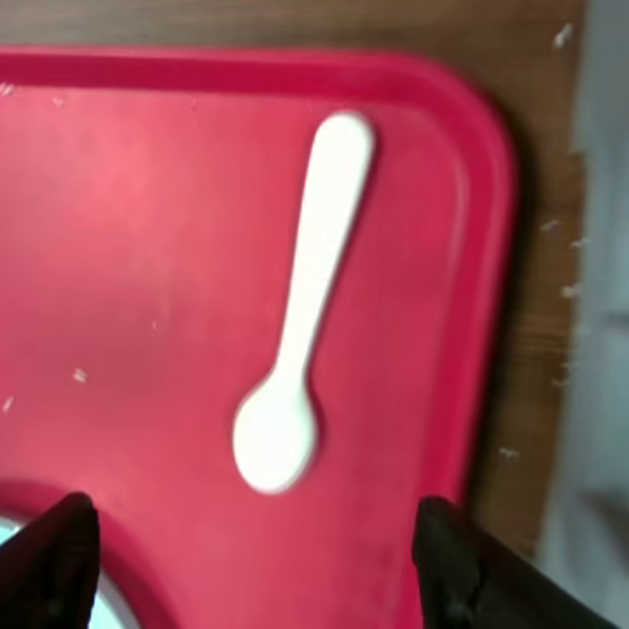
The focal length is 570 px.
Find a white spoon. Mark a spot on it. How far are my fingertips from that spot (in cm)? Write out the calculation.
Where the fingertips would meet: at (254, 521), depth ≈ 9.5 cm
White spoon: at (273, 427), depth ≈ 24.0 cm
Ahead = object depth - fingertip depth = 24.0 - 9.5 = 14.5 cm
Right of the fingertips ≈ 0.8 cm
Down from the fingertips ≈ 1.3 cm
Total distance = √(ahead² + right² + down²) = √(14.5² + 0.8² + 1.3²) = 14.6 cm
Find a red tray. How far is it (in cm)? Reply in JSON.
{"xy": [82, 172], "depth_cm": 25.4}
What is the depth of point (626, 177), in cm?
14.9
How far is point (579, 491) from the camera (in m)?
0.17
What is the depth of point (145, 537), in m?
0.27
